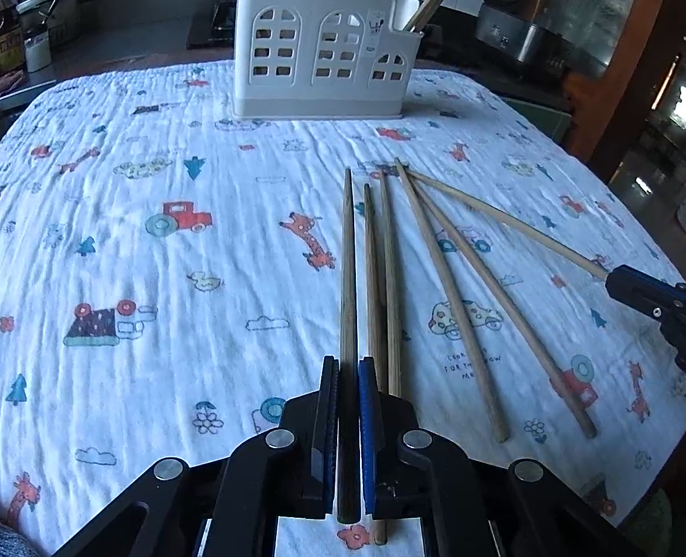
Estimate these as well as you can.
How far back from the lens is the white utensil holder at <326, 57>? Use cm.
Approx. 30.1 centimeters.

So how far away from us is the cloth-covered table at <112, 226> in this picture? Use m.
Approx. 0.207 meters.

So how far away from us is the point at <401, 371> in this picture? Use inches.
Approx. 7.0 inches.

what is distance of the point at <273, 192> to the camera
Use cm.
Approx. 25.4 centimeters.

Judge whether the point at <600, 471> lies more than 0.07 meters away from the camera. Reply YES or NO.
YES.

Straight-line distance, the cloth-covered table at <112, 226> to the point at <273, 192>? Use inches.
Approx. 4.7 inches.

